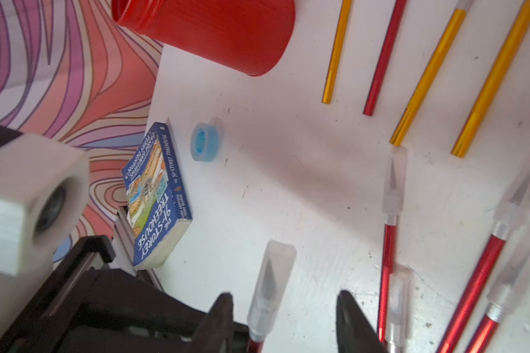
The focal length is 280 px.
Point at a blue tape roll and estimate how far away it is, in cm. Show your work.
Location: (206, 140)
Edge pixels: (203, 161), (207, 123)
Size in the image = √((207 - 203)² + (161 - 123)²) = 38 px
Physical size ≈ 5.0 cm
Depth = focal length × physical size / size in the image = 280 × 5.0 / 38 = 36.8 cm
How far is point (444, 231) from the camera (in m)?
0.18
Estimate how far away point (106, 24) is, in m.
0.57
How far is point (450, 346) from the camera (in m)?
0.17
